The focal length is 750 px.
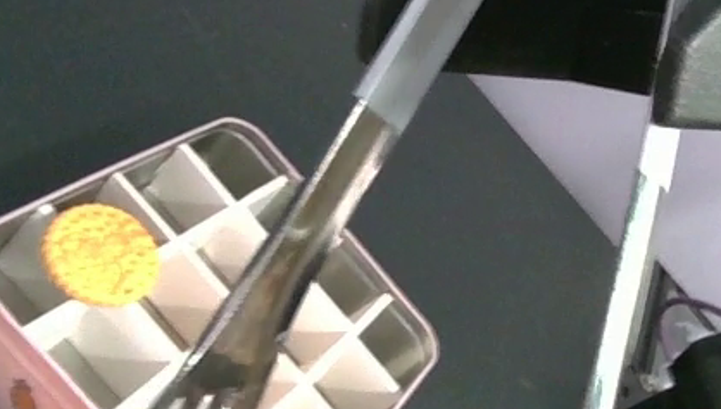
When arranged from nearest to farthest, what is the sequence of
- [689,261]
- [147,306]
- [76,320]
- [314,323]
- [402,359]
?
[76,320] → [147,306] → [314,323] → [402,359] → [689,261]

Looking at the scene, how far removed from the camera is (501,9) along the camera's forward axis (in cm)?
17.1

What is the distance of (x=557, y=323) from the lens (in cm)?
63.3

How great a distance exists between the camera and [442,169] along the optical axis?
649mm

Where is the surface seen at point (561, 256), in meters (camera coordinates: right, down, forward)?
(0.192, 0.049, 0.698)

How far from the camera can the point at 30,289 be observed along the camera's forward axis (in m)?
0.362

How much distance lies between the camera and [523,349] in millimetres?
581

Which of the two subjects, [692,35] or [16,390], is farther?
[16,390]

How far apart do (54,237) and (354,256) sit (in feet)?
0.549

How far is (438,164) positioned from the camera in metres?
0.651

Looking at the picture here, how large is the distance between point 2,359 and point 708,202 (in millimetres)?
694

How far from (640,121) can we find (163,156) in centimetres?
54.4

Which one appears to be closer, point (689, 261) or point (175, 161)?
point (175, 161)

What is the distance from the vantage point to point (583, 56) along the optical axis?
17.9 cm

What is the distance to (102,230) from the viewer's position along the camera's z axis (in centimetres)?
34.4

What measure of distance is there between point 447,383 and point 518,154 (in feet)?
1.056

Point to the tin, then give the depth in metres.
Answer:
[11,373], 0.315 metres

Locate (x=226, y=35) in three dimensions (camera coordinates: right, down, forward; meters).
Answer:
(-0.095, -0.124, 0.570)
